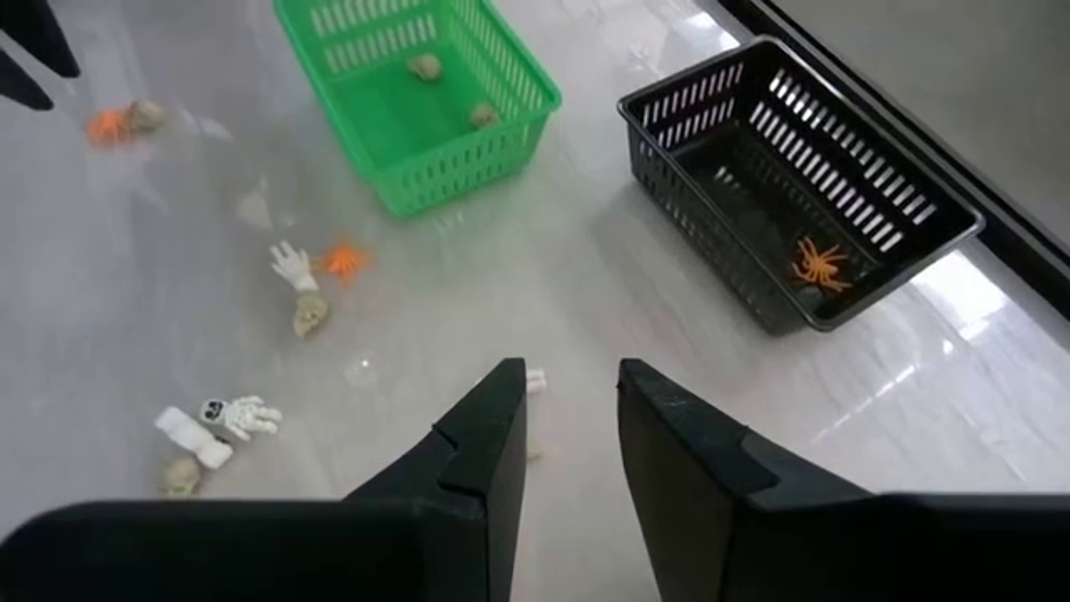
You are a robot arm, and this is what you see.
Operator: If the gripper is at the image centre, which way, right or left, must it move in the image to reach the black bin @ x=774, y=173?
Robot: Right.
Operator: Could the gripper sweep through the whole right half of the photo and hit the black bin @ x=774, y=173?
Robot: Yes.
Operator: The orange spider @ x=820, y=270 gets reached by a sideways scan starting at the image centre if the scan goes which way, left or right?
Robot: Right.
